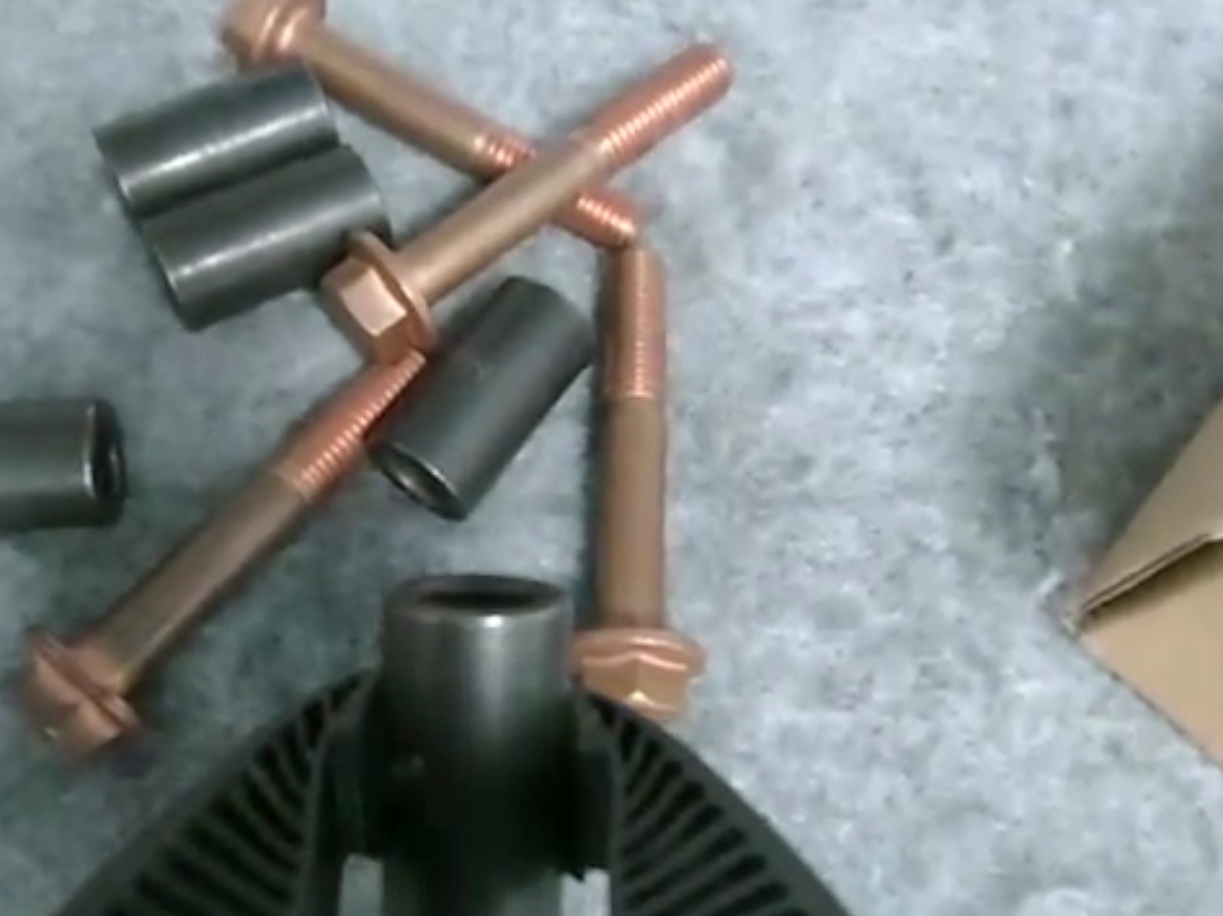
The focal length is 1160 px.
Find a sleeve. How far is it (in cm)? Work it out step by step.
Location: (473, 842)
Endpoints: (358, 767), (608, 774)
Apparent size = sqrt((608 - 358)**2 + (774 - 767)**2) = 250 px
Real size ~ 2.5 cm
Depth = focal length * real size / apparent size = 1160 * 2.5 / 250 = 11.6 cm
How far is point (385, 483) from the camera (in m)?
0.170
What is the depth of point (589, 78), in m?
0.204
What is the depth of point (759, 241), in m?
0.195
